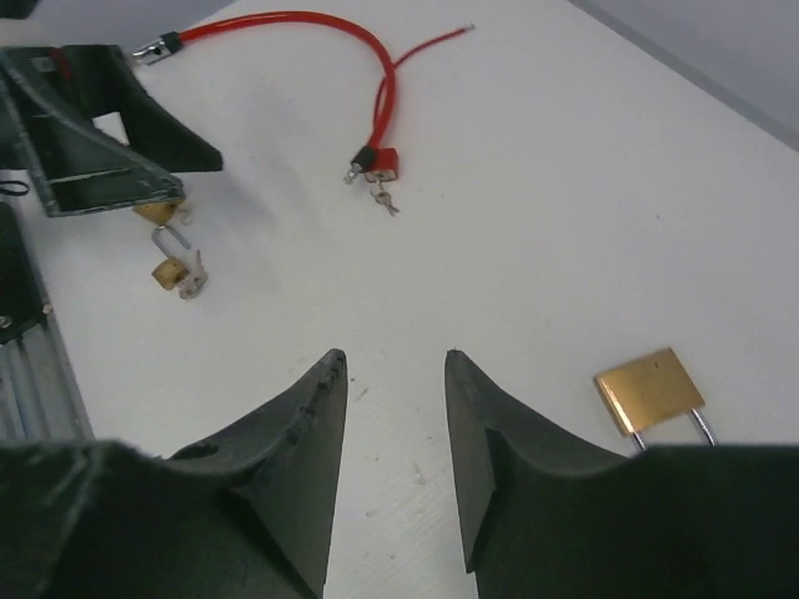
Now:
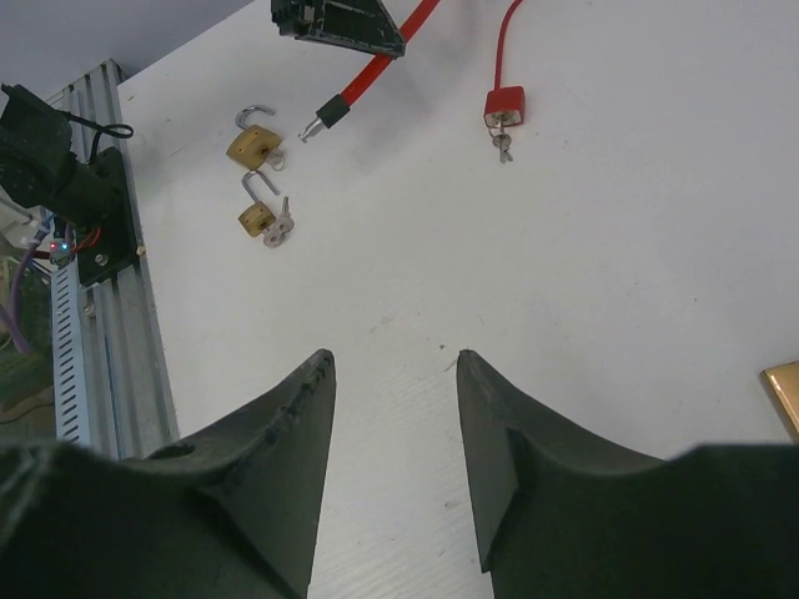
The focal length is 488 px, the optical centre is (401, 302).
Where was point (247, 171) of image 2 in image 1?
[156, 226]
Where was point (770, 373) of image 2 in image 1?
[600, 378]
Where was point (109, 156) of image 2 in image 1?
[2, 213]
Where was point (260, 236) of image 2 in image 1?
[175, 289]
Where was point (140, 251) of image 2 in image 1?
[47, 310]
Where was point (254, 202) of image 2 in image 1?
[166, 257]
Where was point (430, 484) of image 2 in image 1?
[351, 498]
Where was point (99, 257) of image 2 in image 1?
[1, 319]
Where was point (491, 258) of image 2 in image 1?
[387, 300]
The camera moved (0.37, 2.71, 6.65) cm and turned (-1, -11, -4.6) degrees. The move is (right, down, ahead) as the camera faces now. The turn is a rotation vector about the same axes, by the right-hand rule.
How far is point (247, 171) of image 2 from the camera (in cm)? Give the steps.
Match in image 1: (156, 226)
Lens distortion: small
Corrected for the turn = (156, 226) rotated by (1, 11, 4.6) degrees = (270, 208)
Shift in y = 208 - 171 = 37 px
Pixels from centre = 208 - 302 = -94 px
Depth = (focal length · move down - pixels from centre · move ahead) / shift = (488 · 2.71 - (-94) · 6.65) / 37 = (1322.48 - (-625.1)) / 37 = 1947.58 / 37 = 52.6 cm
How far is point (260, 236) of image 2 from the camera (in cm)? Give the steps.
Match in image 1: (175, 289)
Lens distortion: small
Corrected for the turn = (175, 289) rotated by (1, 11, 4.6) degrees = (282, 268)
Shift in y = 268 - 236 = 32 px
Pixels from centre = 268 - 302 = -34 px
Depth = (focal length · move down - pixels from centre · move ahead) / shift = (488 · 2.71 - (-34) · 6.65) / 32 = (1322.48 - (-226.1)) / 32 = 1548.58 / 32 = 48.4 cm
